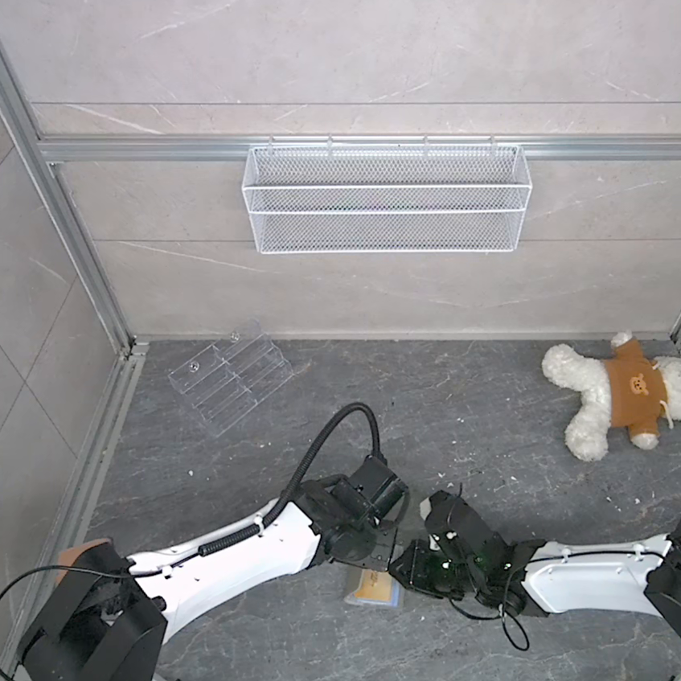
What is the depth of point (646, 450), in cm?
104.9
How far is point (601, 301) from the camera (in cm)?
120.8
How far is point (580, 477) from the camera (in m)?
1.022
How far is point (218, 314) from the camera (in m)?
1.216
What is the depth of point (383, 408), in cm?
112.1
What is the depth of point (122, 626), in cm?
42.6
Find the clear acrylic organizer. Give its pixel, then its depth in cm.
(224, 383), 110.2 cm
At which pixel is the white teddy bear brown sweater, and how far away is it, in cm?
(631, 391), 104.3 cm
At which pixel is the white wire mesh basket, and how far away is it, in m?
(289, 209), 0.898 m
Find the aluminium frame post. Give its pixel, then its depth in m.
(29, 135), 0.901 m
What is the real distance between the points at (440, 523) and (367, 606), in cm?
24.1
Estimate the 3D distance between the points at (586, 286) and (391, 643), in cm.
77.3
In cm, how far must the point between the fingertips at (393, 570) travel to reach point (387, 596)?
3.9
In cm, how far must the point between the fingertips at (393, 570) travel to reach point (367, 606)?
6.5
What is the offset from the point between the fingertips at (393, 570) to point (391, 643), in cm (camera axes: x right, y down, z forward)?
-0.4, 9.1, -4.8
